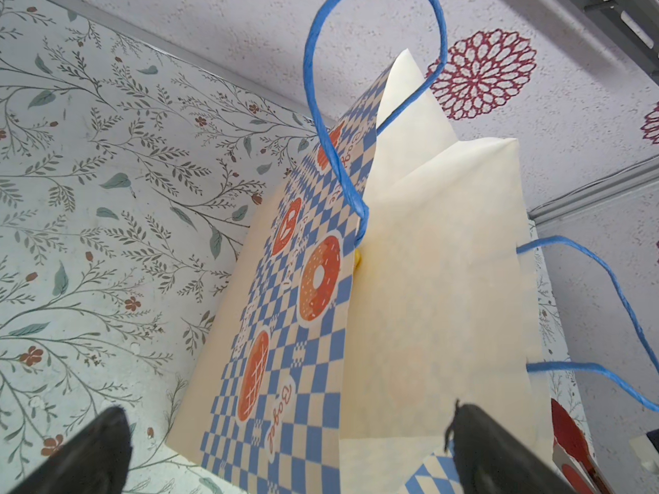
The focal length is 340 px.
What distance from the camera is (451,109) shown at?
2.062ft

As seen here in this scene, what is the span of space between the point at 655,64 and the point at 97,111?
66.1 cm

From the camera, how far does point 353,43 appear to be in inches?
19.92

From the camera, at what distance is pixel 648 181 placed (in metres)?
0.761

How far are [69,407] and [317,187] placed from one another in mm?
287

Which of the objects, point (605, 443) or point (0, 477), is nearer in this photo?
point (0, 477)

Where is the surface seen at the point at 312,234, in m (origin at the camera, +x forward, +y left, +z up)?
(0.223, 0.013, 0.008)

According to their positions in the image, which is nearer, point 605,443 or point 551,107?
point 551,107

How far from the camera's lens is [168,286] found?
0.369m

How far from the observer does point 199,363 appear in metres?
0.351

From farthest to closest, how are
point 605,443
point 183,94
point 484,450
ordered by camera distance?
point 605,443, point 183,94, point 484,450

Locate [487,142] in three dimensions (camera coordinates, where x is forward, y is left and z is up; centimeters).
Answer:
(29.8, -13.0, 8.2)

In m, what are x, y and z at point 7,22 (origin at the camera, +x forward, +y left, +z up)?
(0.354, 0.376, 0.246)

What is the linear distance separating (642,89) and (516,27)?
266 mm

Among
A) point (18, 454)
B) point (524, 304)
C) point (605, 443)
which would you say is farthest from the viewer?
point (605, 443)

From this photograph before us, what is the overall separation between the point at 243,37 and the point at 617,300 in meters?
0.874

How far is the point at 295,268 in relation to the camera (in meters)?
0.227

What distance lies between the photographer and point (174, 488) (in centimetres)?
8.5

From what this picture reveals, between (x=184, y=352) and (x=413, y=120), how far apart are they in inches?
12.19

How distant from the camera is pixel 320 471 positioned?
0.133 m

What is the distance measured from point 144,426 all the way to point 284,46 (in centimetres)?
49.6

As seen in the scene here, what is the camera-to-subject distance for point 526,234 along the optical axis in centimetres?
25.5

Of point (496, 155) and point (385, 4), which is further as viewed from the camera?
point (385, 4)
